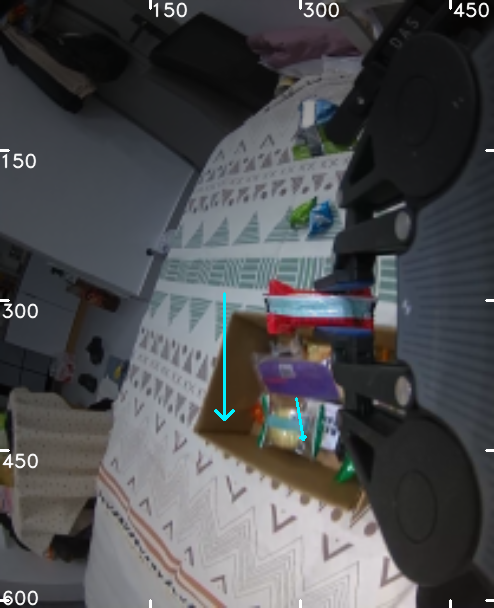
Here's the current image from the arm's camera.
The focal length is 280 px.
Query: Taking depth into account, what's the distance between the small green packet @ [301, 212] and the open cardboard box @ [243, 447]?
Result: ~13.1 inches
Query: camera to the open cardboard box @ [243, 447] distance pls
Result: ~11.3 inches
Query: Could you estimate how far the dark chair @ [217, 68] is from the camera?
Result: ~23.0 inches
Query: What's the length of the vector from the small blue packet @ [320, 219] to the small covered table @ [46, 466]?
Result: ~36.2 inches
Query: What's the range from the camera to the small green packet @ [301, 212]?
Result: ~15.9 inches
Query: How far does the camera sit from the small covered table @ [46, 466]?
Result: ~21.6 inches
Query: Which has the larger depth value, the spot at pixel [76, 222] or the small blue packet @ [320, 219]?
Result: the spot at pixel [76, 222]
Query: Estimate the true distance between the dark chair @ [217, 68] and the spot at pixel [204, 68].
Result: ~1.7 inches
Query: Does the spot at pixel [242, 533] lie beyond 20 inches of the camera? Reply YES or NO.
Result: NO
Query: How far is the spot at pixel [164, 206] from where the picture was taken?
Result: ~62.6 inches
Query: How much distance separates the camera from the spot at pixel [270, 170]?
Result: ~20.9 inches
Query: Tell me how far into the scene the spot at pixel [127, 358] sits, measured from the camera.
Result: ~61.5 inches
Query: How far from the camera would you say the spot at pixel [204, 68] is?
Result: ~22.3 inches
